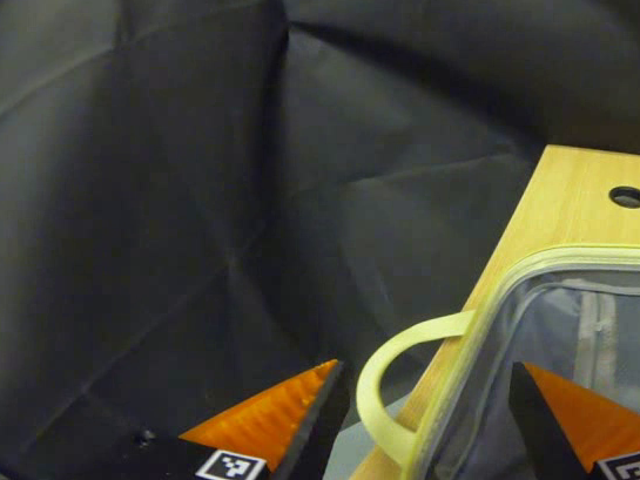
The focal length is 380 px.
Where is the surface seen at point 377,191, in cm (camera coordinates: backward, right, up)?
(-59.8, 9.3, 8.9)

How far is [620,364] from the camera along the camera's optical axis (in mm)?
178

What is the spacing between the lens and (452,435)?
18.0 centimetres

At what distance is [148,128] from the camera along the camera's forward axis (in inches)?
16.02

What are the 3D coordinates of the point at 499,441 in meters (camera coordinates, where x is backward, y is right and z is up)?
(-0.172, 0.094, -0.140)

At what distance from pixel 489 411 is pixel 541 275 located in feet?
0.427

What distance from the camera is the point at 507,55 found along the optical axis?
371mm

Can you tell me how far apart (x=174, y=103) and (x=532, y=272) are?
450 mm

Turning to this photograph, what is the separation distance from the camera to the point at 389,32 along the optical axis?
434mm

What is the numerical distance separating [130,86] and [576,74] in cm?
54.5

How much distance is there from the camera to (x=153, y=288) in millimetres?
469

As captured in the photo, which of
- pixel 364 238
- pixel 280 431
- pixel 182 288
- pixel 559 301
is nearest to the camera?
pixel 280 431

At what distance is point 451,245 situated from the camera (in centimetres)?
61.3

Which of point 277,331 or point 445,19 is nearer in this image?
point 445,19

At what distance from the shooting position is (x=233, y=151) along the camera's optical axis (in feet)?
1.626

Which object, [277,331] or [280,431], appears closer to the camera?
[280,431]

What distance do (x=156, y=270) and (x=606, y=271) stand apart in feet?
1.656

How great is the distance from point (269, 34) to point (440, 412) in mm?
550

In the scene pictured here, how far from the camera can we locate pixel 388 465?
0.651 ft

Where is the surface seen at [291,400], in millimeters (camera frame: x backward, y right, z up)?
(-116, -13, -61)

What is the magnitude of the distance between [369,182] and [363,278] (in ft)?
0.660

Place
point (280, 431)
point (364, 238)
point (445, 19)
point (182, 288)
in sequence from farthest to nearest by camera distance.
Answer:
1. point (364, 238)
2. point (182, 288)
3. point (445, 19)
4. point (280, 431)

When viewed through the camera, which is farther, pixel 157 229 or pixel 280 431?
pixel 157 229
